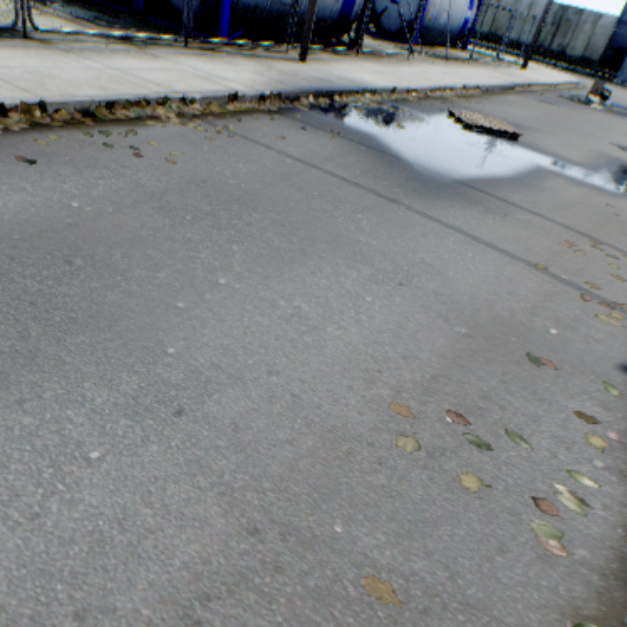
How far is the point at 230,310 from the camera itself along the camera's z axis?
391 centimetres

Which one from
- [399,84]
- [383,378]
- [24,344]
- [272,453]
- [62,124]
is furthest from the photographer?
[399,84]

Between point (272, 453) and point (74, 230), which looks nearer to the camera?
point (272, 453)

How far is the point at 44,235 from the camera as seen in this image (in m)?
4.26

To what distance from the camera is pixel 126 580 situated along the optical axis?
1953mm

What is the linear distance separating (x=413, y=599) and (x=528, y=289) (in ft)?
13.1

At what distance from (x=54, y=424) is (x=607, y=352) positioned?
14.2ft

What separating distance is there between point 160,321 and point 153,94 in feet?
18.8

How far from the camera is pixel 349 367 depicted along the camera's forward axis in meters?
3.61

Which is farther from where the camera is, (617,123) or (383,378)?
(617,123)

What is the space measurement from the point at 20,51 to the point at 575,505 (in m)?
9.81

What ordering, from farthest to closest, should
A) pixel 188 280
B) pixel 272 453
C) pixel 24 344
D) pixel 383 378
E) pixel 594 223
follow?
pixel 594 223
pixel 188 280
pixel 383 378
pixel 24 344
pixel 272 453

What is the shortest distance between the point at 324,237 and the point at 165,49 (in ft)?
27.7

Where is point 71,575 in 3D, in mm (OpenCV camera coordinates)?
(-950, 1026, 1918)

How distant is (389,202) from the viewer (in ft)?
22.9

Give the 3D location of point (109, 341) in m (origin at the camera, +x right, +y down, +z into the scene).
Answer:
(-1.27, 0.18, 3.27)

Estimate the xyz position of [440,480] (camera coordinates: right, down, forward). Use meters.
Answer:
(0.69, 0.92, 2.86)

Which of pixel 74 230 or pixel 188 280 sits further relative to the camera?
pixel 74 230

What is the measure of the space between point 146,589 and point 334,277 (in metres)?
3.25

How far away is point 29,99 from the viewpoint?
21.8ft

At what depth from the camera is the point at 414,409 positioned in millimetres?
3369

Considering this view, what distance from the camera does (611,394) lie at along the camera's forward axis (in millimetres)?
4084

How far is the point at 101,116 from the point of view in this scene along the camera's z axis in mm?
7337
